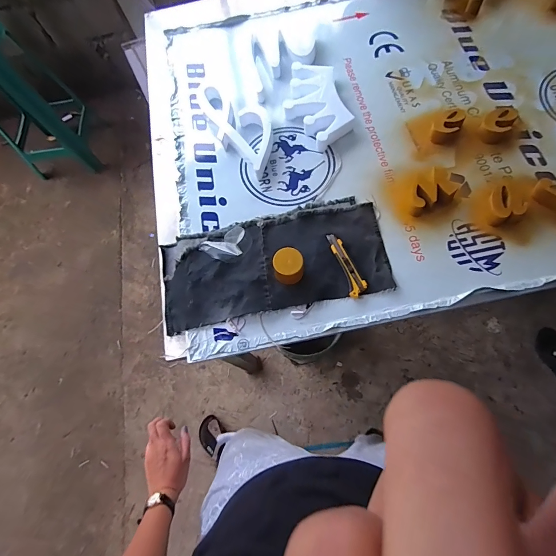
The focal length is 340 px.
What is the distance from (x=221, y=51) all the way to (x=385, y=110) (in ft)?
1.79

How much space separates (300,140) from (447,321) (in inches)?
39.31

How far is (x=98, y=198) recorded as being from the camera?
78.35 inches

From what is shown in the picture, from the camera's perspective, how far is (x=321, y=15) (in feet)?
3.41

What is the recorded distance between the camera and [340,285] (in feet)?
2.37

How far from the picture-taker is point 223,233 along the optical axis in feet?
2.62

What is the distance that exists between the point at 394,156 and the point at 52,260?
177.1cm

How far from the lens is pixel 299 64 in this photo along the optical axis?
94.8cm

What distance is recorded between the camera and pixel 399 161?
83.6 cm

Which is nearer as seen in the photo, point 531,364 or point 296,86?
point 296,86

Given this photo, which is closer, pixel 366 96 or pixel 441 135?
pixel 441 135

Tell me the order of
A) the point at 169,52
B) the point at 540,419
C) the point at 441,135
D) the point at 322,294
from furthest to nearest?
the point at 540,419 → the point at 169,52 → the point at 441,135 → the point at 322,294

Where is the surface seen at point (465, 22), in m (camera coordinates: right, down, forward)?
(0.576, -0.787, 0.988)

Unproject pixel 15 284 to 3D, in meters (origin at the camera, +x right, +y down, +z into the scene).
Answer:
(-1.331, 0.025, 1.761)

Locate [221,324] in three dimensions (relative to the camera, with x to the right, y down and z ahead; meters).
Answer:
(-0.119, 0.097, 0.729)

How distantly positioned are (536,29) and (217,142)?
3.269 feet

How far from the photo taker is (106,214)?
2035 mm

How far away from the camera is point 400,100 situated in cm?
91.2

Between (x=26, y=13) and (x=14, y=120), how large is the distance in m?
0.71

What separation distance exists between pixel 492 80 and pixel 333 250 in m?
0.70

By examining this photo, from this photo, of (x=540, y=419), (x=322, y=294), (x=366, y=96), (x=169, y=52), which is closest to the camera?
(x=322, y=294)

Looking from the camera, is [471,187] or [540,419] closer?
[471,187]

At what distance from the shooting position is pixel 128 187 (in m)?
1.87
